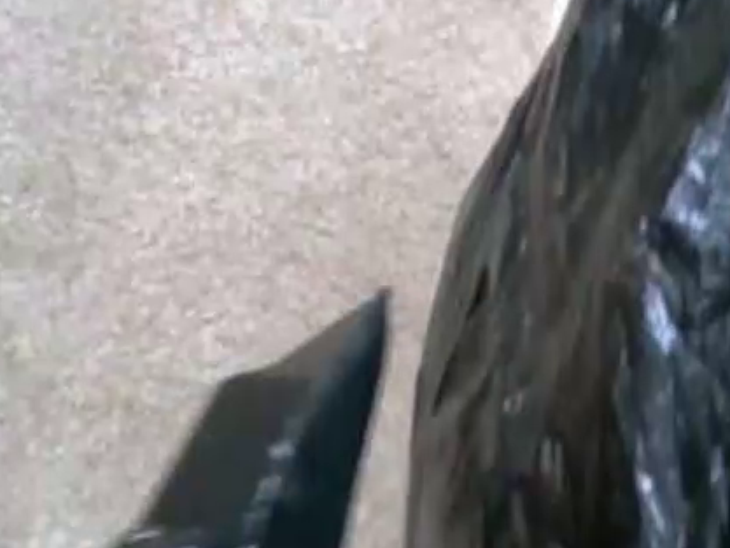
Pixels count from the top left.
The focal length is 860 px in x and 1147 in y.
Checking: how far is the spot at column 412, row 63 from my camera right now?
Answer: approximately 36.7 cm
The spot at column 39, row 247 is how far from the camera?
Answer: approximately 34.0 cm
The spot at column 39, row 247 and the spot at column 412, row 63: distance?
Answer: approximately 15.0 cm
What's the camera's distance to the spot at column 291, row 81?
Answer: approximately 36.2 cm
how far away is the spot at column 226, row 344 from the camera in this shot
Answer: approximately 33.3 cm
the spot at column 645, row 23 or the spot at column 144, row 67 nearer to camera
Answer: the spot at column 645, row 23
From where this photo was taken, how far away is the spot at column 245, row 274?
Answer: approximately 34.0 cm
The spot at column 226, row 344 to the spot at column 144, row 67, how far?
Answer: approximately 8.9 cm
